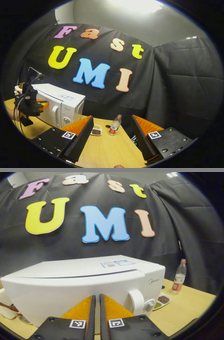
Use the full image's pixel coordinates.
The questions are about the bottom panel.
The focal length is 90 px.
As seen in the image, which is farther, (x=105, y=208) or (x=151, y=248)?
(x=151, y=248)

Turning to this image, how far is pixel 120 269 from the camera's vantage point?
211mm

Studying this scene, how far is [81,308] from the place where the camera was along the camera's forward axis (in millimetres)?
96

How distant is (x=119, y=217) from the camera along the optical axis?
2.229ft

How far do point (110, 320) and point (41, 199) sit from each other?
90.8 cm

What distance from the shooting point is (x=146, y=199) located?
843 millimetres

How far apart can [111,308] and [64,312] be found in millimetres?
116

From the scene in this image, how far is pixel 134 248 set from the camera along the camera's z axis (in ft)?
2.41

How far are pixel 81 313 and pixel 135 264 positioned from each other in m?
0.20

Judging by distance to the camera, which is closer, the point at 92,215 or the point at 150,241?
the point at 92,215

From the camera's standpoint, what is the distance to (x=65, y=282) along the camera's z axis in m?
0.14

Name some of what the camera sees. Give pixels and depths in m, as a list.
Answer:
- handle (137,301): 0.150 m

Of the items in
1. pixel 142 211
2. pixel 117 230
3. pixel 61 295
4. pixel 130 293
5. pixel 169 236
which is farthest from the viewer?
pixel 169 236

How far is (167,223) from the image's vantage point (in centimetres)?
90.5

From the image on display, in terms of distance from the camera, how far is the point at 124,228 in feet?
2.29

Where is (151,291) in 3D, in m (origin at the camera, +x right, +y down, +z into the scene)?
(0.110, 0.103, 0.201)

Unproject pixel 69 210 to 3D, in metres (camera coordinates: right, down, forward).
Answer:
(-0.295, -0.387, 0.518)

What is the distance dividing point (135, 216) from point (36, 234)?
0.84 meters
